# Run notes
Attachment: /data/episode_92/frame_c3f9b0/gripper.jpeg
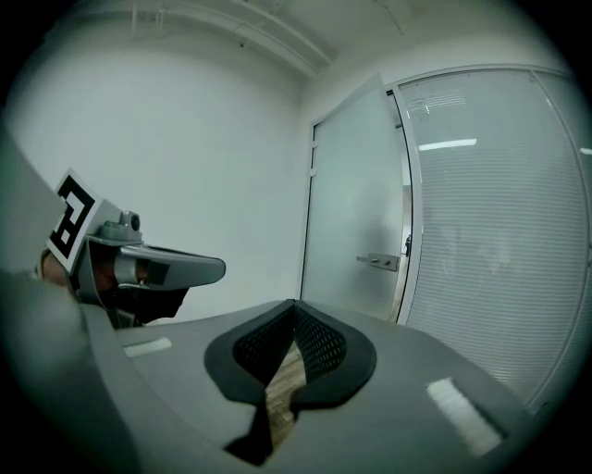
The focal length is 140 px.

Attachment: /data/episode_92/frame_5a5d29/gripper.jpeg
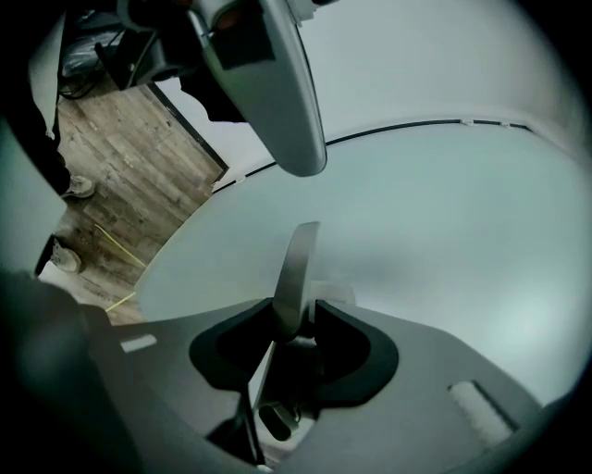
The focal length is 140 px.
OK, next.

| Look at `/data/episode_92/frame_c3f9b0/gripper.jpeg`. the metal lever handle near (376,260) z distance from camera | 638 mm |
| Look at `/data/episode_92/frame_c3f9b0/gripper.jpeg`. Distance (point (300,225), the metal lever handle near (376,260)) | 814 mm |
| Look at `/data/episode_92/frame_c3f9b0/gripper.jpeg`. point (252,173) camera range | 1158 mm |
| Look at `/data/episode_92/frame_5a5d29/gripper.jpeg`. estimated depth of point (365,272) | 248 mm |
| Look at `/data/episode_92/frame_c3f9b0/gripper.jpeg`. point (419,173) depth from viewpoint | 612 mm |
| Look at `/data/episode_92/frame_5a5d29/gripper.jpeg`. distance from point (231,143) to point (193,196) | 469 mm |
